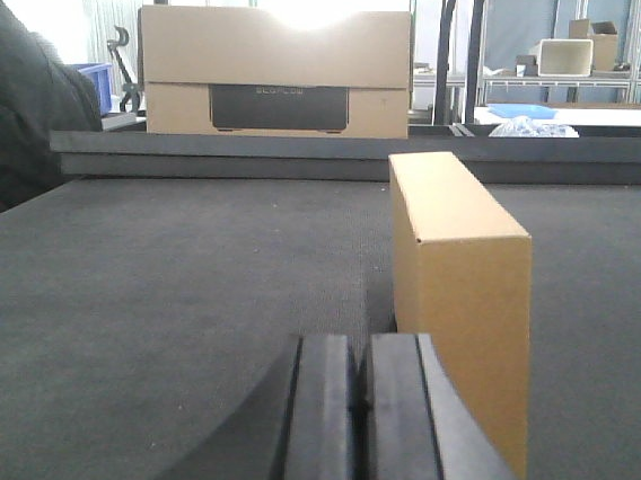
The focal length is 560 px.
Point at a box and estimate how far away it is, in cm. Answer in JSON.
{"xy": [227, 70], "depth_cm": 93.9}
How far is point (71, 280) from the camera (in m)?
0.56
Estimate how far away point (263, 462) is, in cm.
7.7
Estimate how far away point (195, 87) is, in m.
0.94
